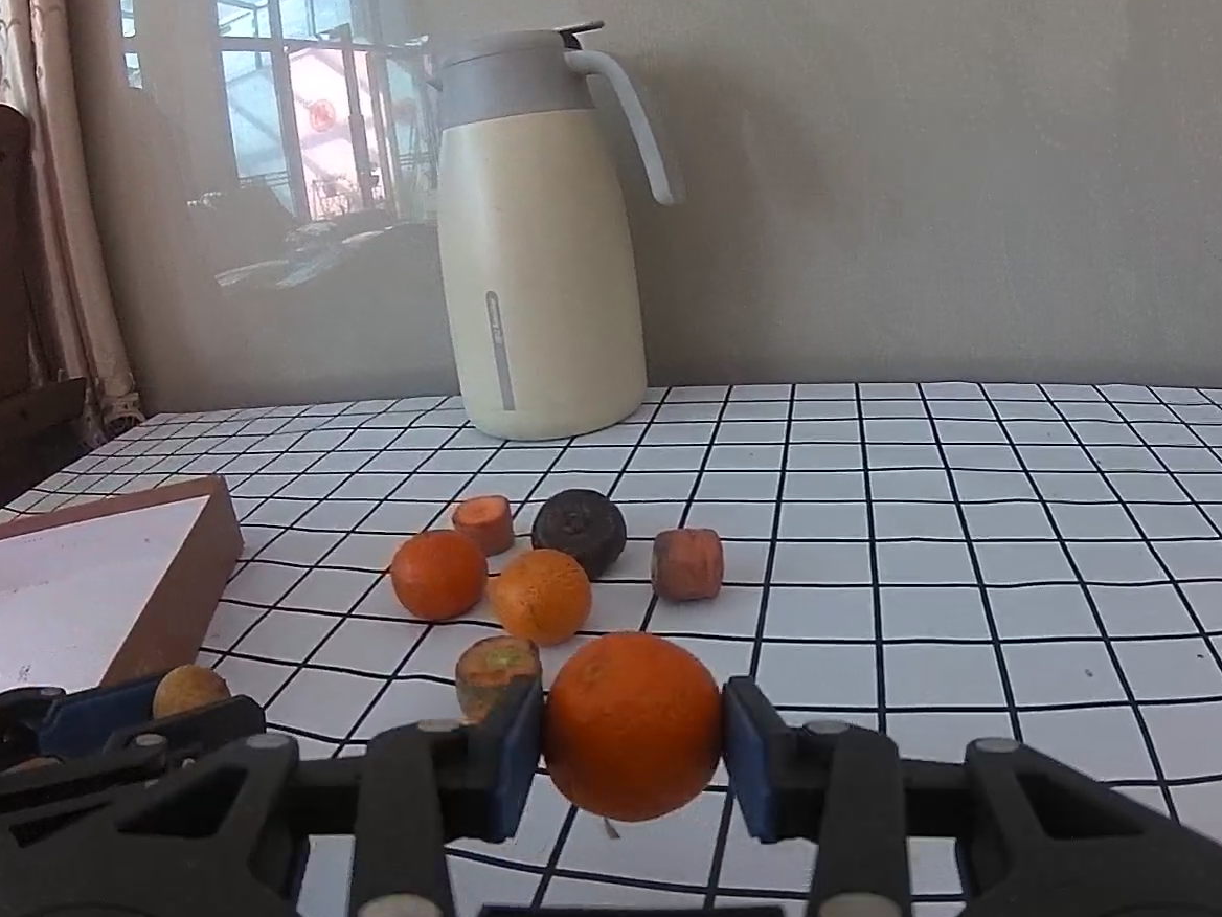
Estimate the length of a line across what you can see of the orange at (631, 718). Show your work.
Actual span ≈ 3.3 cm
Opposite edges: (631, 632), (631, 823)
Apparent span = 823 - 632 = 191 px
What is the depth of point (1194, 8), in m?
0.382
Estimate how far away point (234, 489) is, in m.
0.502
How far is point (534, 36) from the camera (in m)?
0.417
